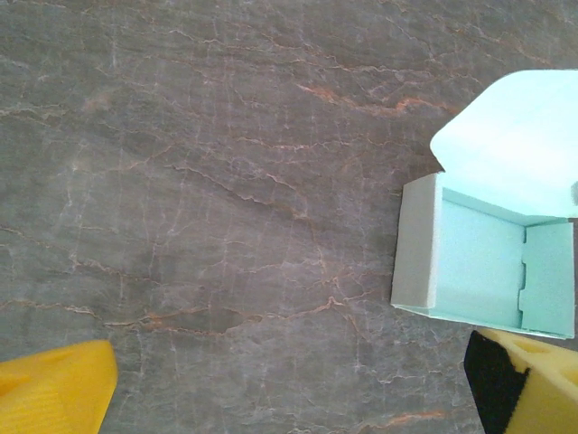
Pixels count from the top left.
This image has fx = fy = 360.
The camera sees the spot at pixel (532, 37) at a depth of 39.4 cm.
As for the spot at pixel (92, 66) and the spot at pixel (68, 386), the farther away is the spot at pixel (92, 66).
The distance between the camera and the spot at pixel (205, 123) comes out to 25.0 cm.
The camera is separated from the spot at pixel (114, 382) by 9.6 cm.
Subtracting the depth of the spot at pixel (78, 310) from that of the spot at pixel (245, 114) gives 5.4 cm.
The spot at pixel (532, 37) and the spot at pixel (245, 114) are 35.6 cm apart.
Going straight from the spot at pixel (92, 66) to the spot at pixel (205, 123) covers 7.9 cm.
